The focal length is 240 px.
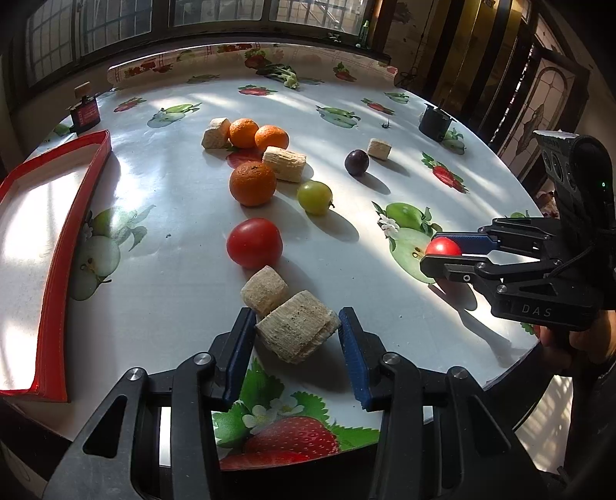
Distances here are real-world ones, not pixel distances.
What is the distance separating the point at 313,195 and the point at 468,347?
0.560 ft

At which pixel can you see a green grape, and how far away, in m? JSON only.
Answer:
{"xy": [315, 197], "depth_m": 0.175}

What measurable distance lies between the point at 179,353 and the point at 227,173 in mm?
161

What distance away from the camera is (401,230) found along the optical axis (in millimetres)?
195

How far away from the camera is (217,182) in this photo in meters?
0.196

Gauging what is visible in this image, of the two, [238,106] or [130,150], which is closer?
[130,150]

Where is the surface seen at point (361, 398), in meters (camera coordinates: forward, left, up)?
(0.070, -0.023, -0.051)

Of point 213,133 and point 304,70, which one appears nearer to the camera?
point 213,133

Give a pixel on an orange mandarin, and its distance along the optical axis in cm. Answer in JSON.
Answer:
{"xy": [252, 184], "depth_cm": 16.4}

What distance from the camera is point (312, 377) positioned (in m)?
0.115

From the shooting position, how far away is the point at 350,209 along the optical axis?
0.200m

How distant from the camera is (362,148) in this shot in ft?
0.909

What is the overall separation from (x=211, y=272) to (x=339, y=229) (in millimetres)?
100

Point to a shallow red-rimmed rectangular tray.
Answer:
(83, 200)

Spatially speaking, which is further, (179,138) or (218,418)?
(179,138)

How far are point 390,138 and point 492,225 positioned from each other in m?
0.231

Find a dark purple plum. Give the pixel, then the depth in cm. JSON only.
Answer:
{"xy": [356, 162], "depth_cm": 22.2}

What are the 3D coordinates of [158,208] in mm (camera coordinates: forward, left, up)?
(169, 113, 36)

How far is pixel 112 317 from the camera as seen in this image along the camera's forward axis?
0.113 meters

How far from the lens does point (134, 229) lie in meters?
0.154

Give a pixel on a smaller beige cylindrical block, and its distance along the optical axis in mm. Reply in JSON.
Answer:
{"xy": [265, 290], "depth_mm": 122}

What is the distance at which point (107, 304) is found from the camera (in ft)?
0.383
